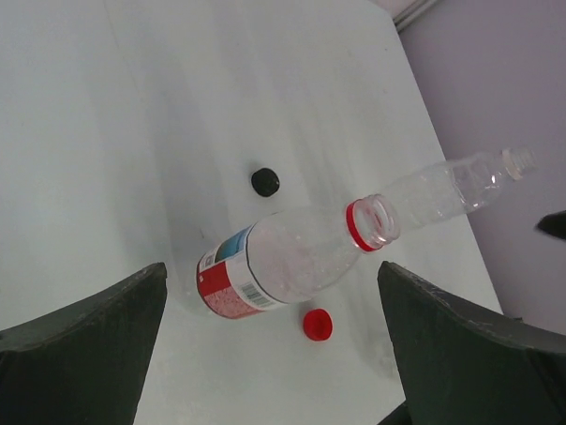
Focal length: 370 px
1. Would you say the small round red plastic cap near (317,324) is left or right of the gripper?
Confirmed: right.
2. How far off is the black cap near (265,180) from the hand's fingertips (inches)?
The gap is 9.6 inches.
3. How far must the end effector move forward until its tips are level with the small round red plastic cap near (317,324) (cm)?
About 8.2 centimetres, forward only.
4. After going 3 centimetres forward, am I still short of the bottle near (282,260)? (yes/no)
Yes.
